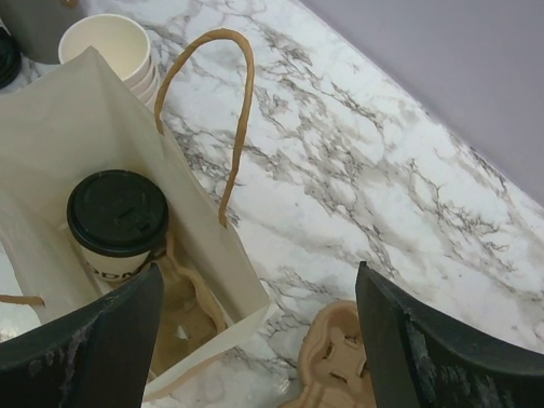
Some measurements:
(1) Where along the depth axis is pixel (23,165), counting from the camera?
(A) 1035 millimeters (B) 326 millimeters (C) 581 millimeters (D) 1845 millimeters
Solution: (B) 326 millimeters
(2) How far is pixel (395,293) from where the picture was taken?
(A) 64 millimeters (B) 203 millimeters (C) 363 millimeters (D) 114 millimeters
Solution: (D) 114 millimeters
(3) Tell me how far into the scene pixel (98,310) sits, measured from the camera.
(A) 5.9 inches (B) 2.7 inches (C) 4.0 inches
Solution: (C) 4.0 inches
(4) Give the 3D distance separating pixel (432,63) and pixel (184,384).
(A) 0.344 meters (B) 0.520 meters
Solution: (B) 0.520 meters
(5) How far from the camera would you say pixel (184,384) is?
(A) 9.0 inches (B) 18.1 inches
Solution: (B) 18.1 inches
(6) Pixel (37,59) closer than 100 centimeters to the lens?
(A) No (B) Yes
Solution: (B) Yes
